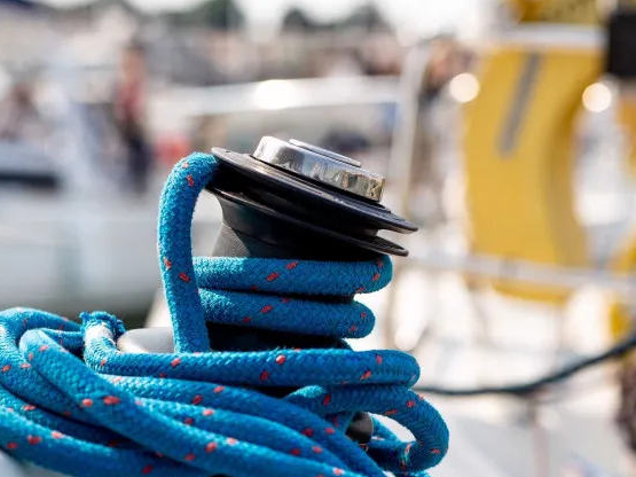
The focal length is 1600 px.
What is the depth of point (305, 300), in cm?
88.3
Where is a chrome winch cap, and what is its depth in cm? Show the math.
Position in the image: (321, 166)
Edges: (258, 143), (383, 188)
Apparent size = √((383 − 258)² + (188 − 143)²) = 133 px
Physical size ≈ 7.3 cm
Distance = focal length × physical size / apparent size = 1600 × 7.3 / 133 = 87.8 cm
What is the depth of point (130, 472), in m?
0.859
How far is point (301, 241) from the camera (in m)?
0.884
